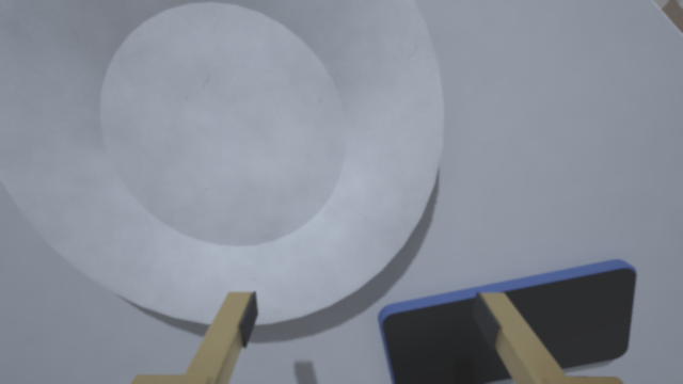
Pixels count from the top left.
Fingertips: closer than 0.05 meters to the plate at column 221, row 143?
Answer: no
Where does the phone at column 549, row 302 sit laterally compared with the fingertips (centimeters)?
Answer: 11.6 centimeters to the right, more or less.
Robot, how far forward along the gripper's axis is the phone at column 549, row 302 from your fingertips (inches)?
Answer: 1.9 inches along the approach axis.
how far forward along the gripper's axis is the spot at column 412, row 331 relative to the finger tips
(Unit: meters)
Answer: Around 0.045 meters forward.
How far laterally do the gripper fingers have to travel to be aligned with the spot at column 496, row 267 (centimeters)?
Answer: 8.4 centimeters to the right, approximately.
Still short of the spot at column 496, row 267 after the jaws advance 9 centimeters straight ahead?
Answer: no
